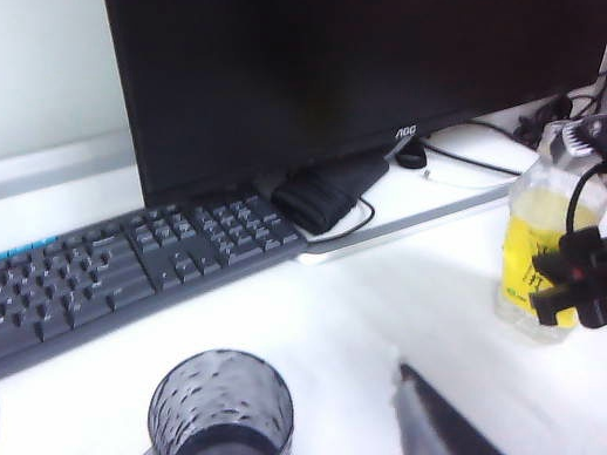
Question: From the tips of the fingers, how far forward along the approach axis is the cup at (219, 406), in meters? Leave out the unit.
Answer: 0.163

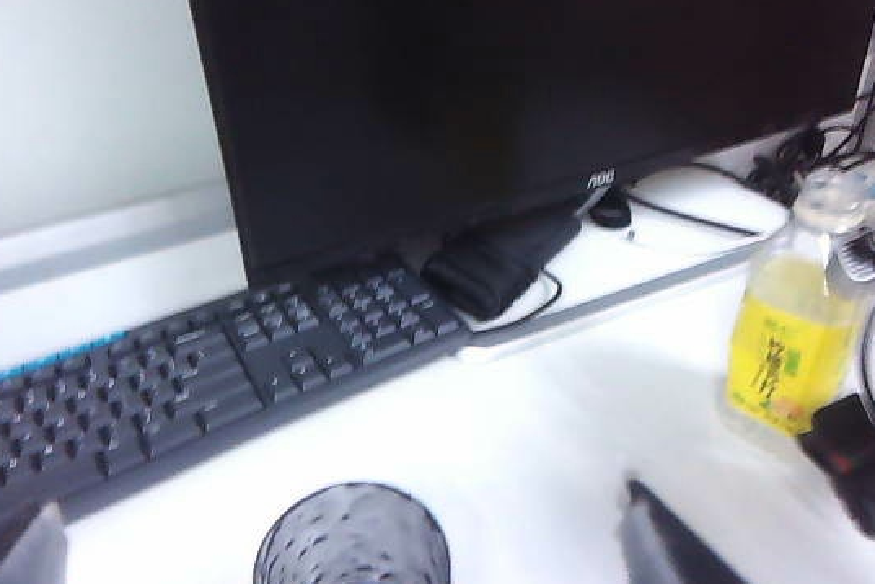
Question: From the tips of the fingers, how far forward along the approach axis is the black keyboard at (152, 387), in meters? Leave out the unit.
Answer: 0.303

